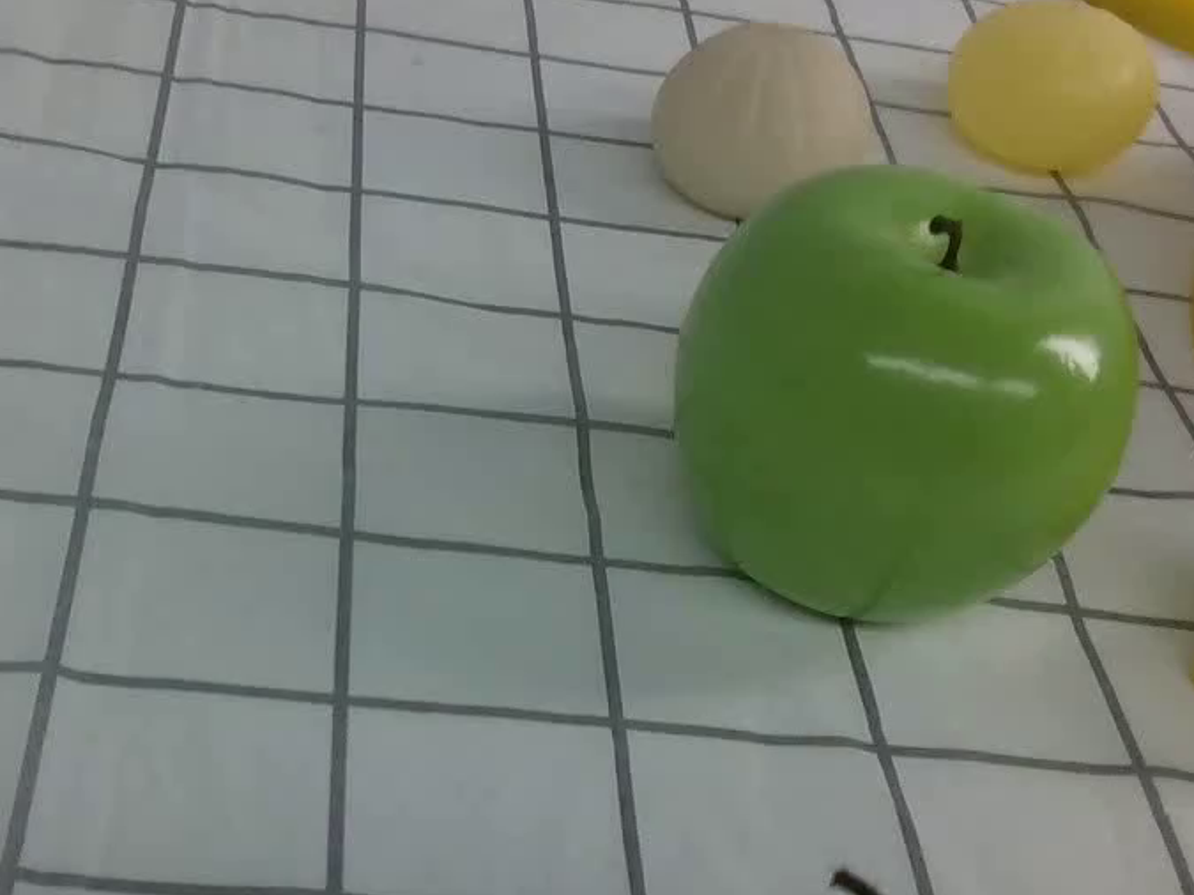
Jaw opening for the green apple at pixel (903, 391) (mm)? 78 mm
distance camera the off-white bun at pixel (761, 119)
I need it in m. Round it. 0.38 m
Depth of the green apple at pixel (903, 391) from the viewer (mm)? 260 mm
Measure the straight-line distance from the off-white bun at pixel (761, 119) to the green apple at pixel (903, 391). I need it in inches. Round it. 6 in
